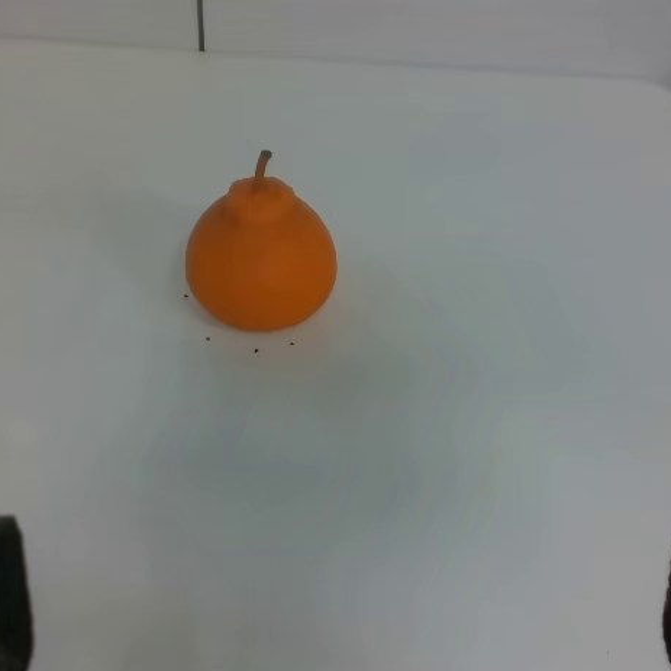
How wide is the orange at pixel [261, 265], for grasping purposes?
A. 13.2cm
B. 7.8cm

B

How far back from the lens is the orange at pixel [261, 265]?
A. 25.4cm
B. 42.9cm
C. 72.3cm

B

